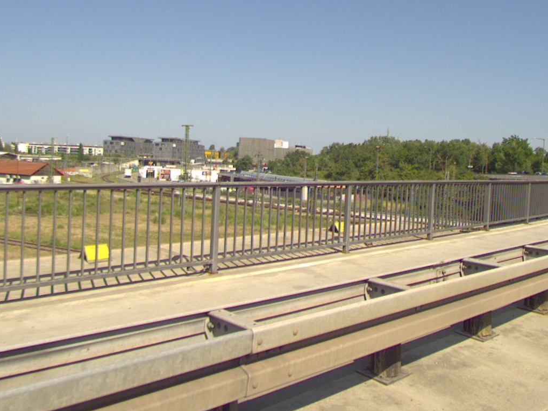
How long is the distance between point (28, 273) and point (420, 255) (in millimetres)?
39498

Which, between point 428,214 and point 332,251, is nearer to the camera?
point 332,251

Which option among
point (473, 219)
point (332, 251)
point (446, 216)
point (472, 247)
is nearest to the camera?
point (332, 251)

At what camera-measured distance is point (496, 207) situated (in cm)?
1111

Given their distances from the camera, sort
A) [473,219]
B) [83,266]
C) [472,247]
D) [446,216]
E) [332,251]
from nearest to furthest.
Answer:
1. [332,251]
2. [472,247]
3. [446,216]
4. [473,219]
5. [83,266]

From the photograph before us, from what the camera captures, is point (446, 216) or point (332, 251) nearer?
point (332, 251)

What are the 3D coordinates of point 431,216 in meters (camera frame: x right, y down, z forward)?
(2.69, 0.17, 9.22)

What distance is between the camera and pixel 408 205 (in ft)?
28.3

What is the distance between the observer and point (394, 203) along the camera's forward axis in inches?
330

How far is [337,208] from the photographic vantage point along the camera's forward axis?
24.4 ft

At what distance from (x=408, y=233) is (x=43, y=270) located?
38.5m

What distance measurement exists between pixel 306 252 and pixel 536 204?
797 centimetres

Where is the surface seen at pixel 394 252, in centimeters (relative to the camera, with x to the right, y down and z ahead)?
(175, 65, 785)

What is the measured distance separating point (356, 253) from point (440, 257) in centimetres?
118

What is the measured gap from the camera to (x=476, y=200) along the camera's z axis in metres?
10.5

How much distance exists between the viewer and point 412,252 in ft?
26.1

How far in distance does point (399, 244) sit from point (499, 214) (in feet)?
12.6

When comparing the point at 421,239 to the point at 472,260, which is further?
the point at 421,239

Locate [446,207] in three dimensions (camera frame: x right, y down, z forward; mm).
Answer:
(3056, 34, 9586)

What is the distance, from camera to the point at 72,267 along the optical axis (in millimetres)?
43885

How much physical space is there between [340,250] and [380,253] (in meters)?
0.56

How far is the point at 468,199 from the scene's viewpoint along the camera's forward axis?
10.1 meters

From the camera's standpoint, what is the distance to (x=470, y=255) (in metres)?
7.89
